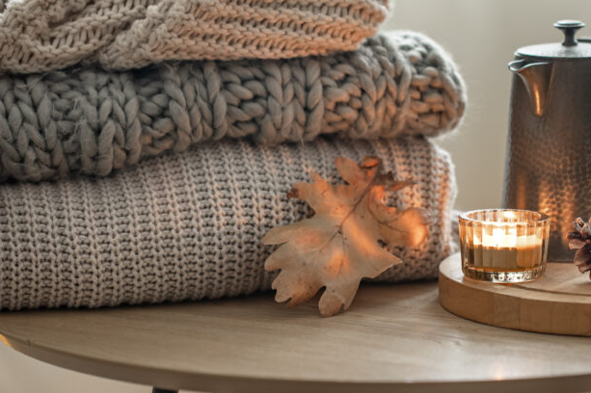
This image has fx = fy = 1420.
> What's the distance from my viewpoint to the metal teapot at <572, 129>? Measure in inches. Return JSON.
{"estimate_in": 43}
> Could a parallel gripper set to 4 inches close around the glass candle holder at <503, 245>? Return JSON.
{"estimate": true}
